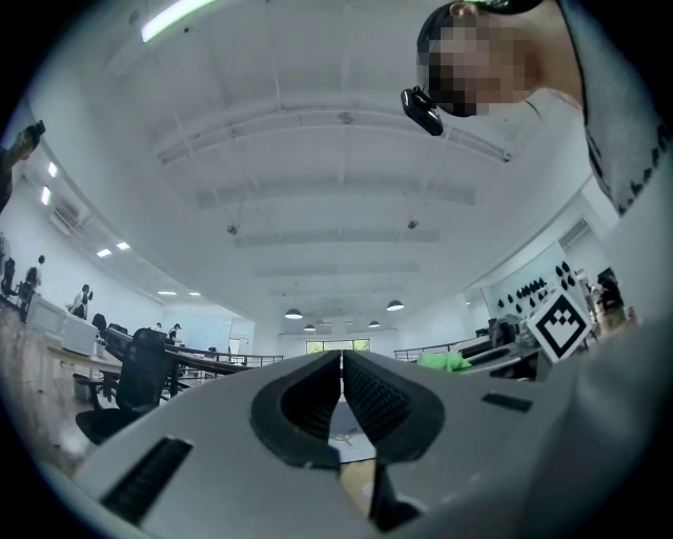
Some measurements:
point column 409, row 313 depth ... 6.0 meters.
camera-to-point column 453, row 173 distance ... 2.2 meters.
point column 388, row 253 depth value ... 4.3 meters.
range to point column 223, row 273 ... 3.5 meters.
